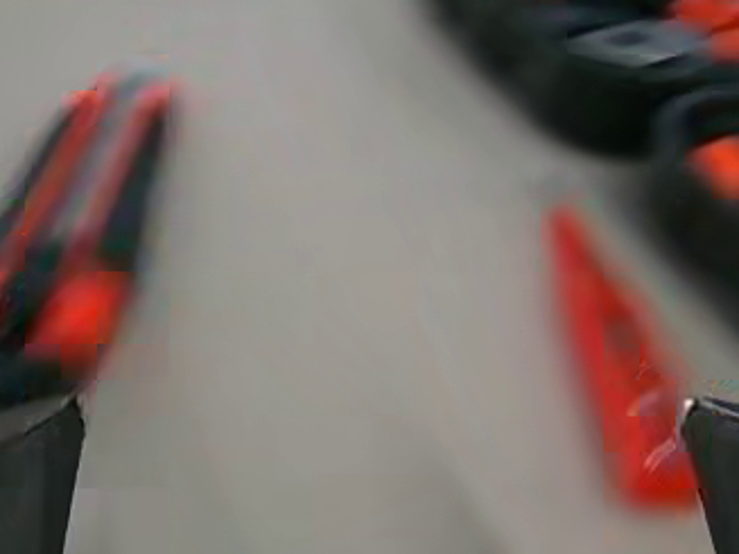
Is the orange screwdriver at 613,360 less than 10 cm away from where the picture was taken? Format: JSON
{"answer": false}
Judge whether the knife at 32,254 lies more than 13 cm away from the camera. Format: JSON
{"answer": true}
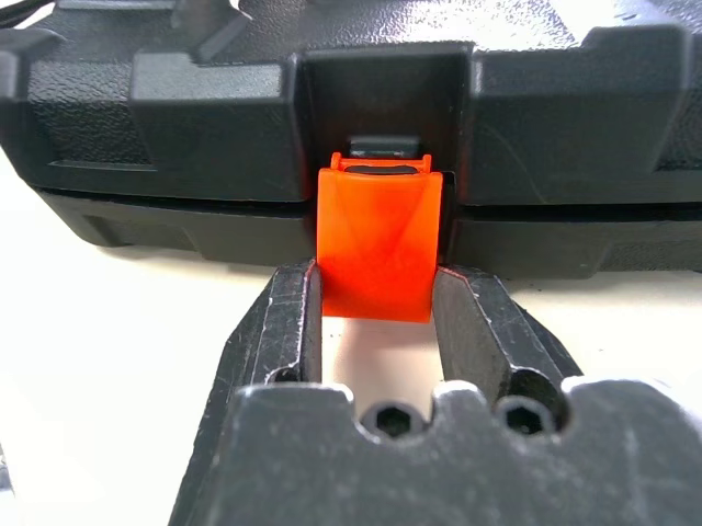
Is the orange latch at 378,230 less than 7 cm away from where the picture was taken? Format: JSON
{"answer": false}
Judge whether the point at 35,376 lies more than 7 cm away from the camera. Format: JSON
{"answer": true}
